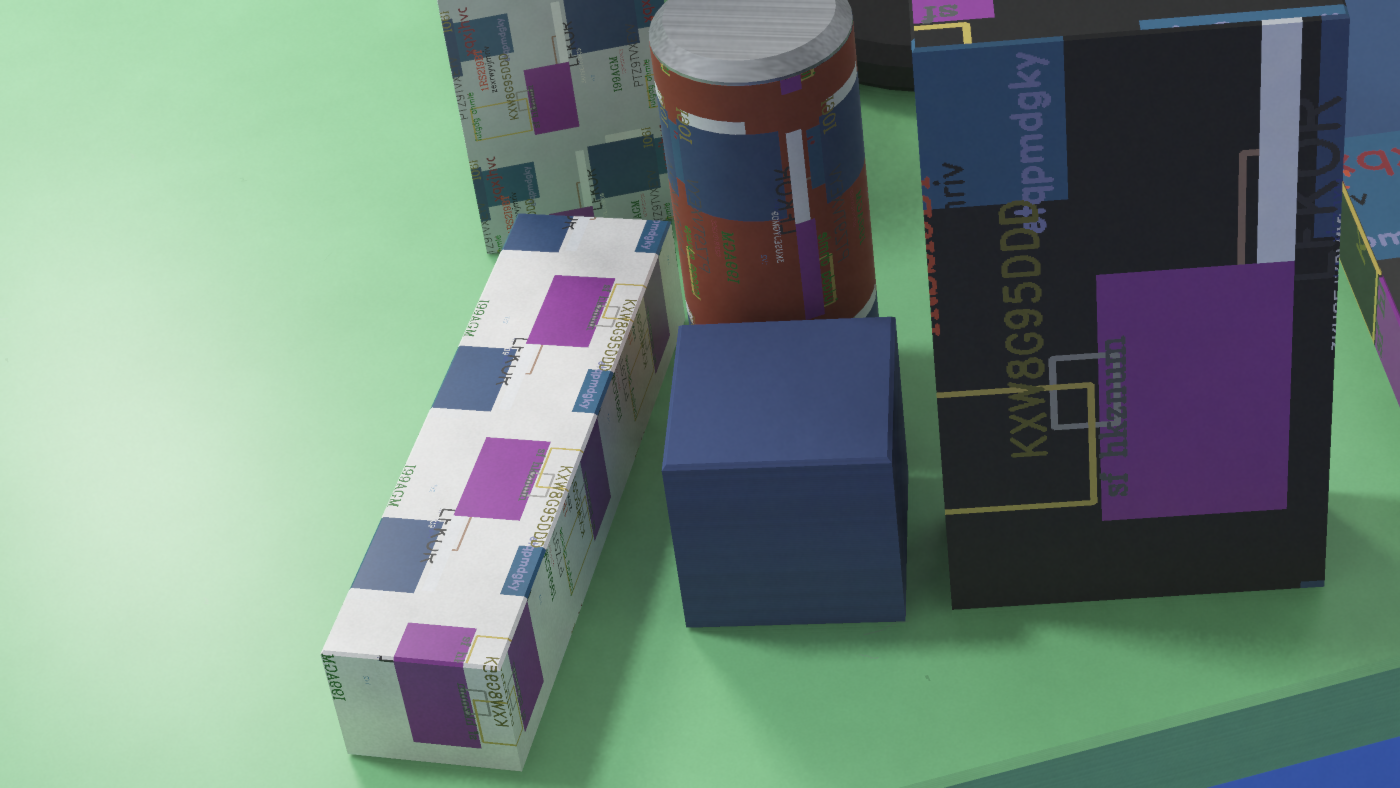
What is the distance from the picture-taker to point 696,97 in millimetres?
728

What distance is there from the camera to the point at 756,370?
746 mm

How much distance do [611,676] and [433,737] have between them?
0.052 meters

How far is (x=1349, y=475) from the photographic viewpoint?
30.55 inches

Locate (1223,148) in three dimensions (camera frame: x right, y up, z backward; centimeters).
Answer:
(12.0, 5.6, -65.5)

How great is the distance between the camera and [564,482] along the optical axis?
75.1 centimetres

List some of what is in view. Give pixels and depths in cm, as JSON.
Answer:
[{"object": "cube", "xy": [788, 473], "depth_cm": 71.9}]

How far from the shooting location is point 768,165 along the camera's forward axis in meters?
0.736

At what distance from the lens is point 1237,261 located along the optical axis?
0.676 metres

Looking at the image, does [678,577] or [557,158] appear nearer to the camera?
[678,577]

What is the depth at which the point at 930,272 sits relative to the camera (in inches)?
26.77

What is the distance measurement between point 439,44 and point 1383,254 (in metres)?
0.348

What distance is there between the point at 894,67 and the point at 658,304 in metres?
0.149

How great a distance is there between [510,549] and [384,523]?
0.037 m

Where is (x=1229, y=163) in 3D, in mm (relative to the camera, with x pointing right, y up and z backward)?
(122, 53, -658)

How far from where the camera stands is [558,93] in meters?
0.861

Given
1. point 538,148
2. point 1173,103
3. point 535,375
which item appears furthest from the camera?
point 538,148

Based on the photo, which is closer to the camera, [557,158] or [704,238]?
[704,238]
